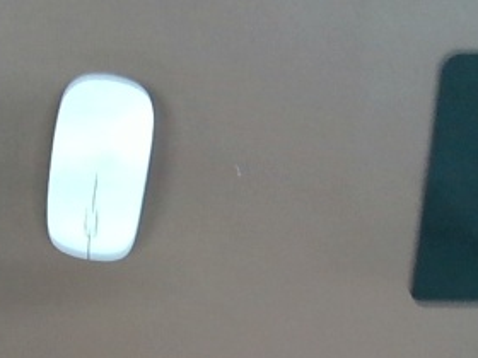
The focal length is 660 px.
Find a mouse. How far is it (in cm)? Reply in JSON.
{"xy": [104, 130], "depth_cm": 40.2}
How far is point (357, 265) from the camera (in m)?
0.437
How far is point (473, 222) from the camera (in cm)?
42.3
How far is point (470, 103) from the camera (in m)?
0.396
